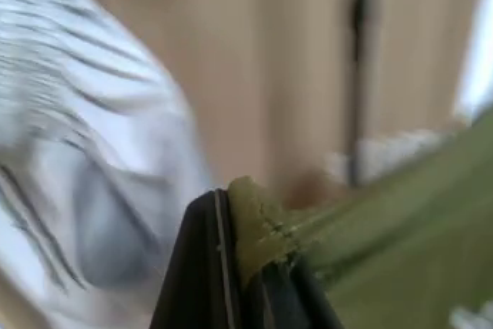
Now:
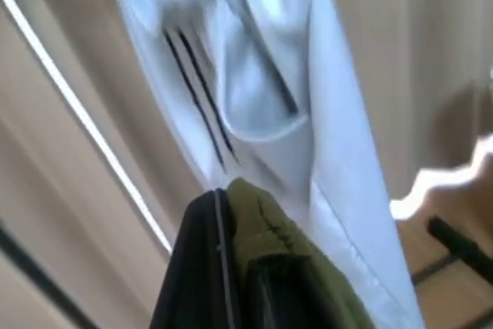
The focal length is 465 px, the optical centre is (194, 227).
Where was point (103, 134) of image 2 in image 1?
out of view
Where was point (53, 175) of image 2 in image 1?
out of view
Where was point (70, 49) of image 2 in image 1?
out of view
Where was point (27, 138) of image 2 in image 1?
out of view
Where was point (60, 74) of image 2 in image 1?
out of view
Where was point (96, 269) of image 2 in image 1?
out of view
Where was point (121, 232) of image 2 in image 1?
out of view
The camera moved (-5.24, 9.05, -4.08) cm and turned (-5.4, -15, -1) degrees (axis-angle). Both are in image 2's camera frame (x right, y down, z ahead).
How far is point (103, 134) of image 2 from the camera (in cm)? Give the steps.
In image 1: out of view, so can't triangulate
Depth ≈ 71.9 cm
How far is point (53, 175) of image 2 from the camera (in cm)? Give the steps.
In image 1: out of view, so can't triangulate
Depth ≈ 72.2 cm
